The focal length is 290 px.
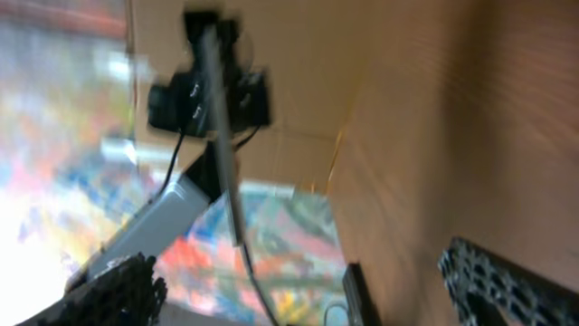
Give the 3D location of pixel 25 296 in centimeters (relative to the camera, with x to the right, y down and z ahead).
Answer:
(-105.1, 54.3, 117.4)

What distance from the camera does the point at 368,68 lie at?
2.327ft

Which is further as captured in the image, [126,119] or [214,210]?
[214,210]

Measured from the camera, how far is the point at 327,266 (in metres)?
1.156

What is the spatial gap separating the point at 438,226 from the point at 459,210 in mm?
44

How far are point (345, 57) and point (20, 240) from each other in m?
1.302

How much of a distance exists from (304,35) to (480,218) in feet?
1.930

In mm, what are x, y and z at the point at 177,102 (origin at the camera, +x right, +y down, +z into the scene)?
(-112, -60, 301)

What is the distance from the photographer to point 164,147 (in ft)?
3.037

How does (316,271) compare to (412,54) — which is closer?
(412,54)

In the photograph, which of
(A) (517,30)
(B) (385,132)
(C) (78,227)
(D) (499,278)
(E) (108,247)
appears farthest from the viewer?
(C) (78,227)

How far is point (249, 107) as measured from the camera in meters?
0.311

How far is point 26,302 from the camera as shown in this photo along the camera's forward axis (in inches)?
46.51

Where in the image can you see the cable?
[249, 271]

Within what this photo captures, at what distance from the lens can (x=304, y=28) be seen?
2.379 feet

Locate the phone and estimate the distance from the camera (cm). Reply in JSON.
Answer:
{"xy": [220, 108], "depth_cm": 24.3}

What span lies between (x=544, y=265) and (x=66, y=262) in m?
1.415

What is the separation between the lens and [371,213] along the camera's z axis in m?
0.592

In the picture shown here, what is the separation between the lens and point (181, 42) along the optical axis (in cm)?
76.0
